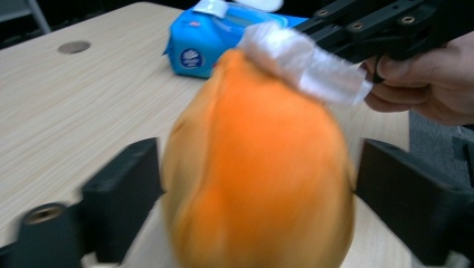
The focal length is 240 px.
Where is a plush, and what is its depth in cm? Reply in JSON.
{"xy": [257, 170], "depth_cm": 9.2}
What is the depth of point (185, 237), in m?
0.08
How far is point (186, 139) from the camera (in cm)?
9.5
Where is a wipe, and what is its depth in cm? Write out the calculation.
Position in the image: (282, 50)
Endpoints: (246, 28), (362, 100)
Size in the image = sqrt((362 - 246)^2 + (100 - 28)^2) = 137 px
Physical size ≈ 6.5 cm
Depth = focal length * physical size / size in the image = 240 * 6.5 / 137 = 11.4 cm
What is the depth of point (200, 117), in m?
0.09
